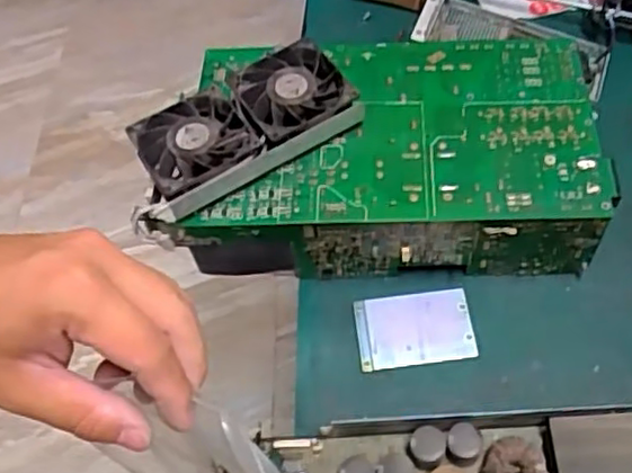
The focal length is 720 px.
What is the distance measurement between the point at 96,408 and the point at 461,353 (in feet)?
1.401

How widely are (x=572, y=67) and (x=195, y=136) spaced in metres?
0.369

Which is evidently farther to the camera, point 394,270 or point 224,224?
point 394,270

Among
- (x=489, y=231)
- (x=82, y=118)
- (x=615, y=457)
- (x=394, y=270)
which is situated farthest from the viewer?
(x=82, y=118)

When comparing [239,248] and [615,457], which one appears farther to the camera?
[239,248]

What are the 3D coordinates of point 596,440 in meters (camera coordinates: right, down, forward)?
(0.230, 0.167, 0.579)

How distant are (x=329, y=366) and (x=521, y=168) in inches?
10.07

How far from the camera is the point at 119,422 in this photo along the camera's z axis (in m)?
0.318

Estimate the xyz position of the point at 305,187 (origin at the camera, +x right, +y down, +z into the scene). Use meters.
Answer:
(-0.009, -0.044, 0.643)

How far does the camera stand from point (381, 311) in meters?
0.692

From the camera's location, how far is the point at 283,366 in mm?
1488

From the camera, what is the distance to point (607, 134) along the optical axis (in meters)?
0.766

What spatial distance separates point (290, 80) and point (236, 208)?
0.414 ft

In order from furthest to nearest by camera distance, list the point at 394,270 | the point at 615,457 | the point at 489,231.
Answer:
1. the point at 394,270
2. the point at 489,231
3. the point at 615,457

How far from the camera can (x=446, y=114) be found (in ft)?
2.215

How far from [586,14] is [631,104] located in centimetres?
14.6

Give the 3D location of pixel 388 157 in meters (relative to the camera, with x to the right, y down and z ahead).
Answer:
(0.066, -0.073, 0.649)

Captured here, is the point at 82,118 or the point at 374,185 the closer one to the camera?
the point at 374,185

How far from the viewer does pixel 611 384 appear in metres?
0.636

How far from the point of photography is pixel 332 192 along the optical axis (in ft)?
2.091

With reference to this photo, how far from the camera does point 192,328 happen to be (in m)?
0.328

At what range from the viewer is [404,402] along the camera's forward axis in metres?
0.658

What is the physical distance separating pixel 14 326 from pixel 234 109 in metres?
0.391
